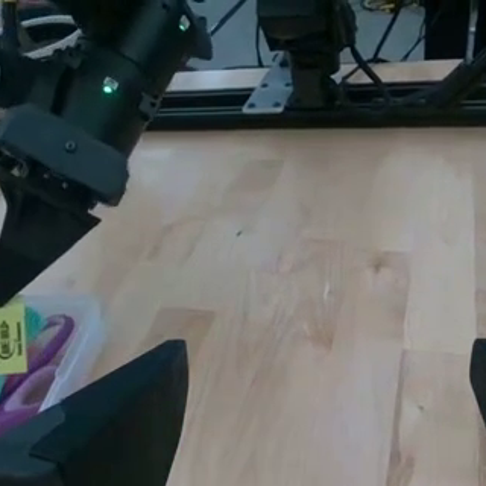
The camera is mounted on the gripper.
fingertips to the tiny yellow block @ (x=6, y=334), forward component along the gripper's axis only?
About 6.7in, forward only.
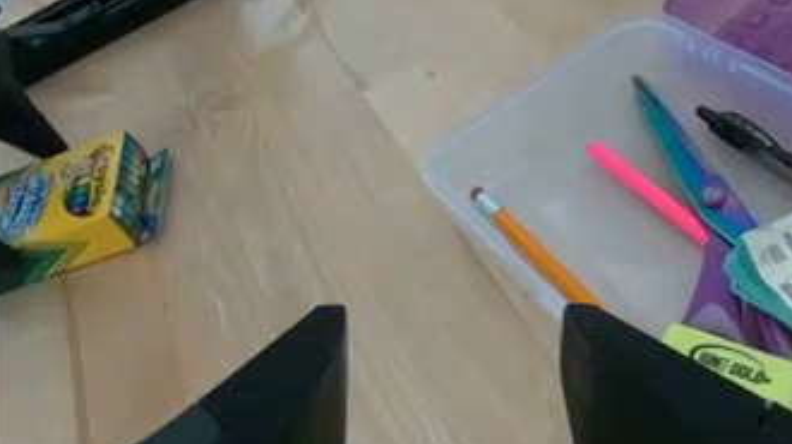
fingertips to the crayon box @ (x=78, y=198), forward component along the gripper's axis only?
About 11.4in, forward only.
